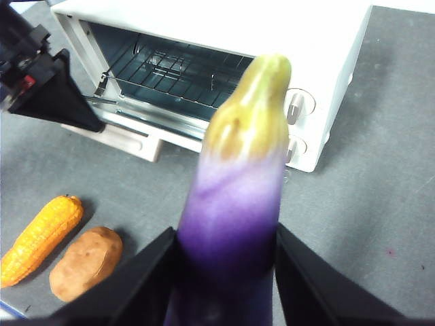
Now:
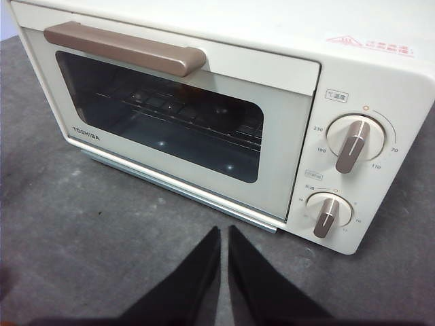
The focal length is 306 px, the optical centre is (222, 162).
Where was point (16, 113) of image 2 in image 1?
hidden
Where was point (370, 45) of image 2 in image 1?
[301, 44]
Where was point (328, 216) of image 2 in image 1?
[288, 150]
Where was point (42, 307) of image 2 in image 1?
[118, 219]
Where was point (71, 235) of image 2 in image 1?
[125, 174]
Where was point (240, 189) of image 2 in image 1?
hidden
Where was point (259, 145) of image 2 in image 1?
hidden
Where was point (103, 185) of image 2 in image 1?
hidden
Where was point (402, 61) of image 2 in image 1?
[316, 58]
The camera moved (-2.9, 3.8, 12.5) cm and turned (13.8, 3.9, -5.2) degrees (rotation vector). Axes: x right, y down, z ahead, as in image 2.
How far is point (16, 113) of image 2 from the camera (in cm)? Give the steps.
Same point in image 1: hidden, so can't triangulate
Depth by eye ≈ 48.7 cm
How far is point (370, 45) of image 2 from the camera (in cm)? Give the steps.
Same point in image 1: (301, 44)
Lens distortion: small
With the camera's turn undone = (301, 44) rotated by (-13.8, -3.9, 5.2) degrees = (282, 130)
Shift in x = 282 - 370 = -88 px
Pixels from centre = 282 - 222 = 60 px
Depth = (focal length × move right - pixels from centre × move ahead) / shift = (306 × (-2.9) - 60 × 12.5) / (-88) = (-887.4 - 750) / (-88) = -1637.4 / (-88) = 18.6 cm
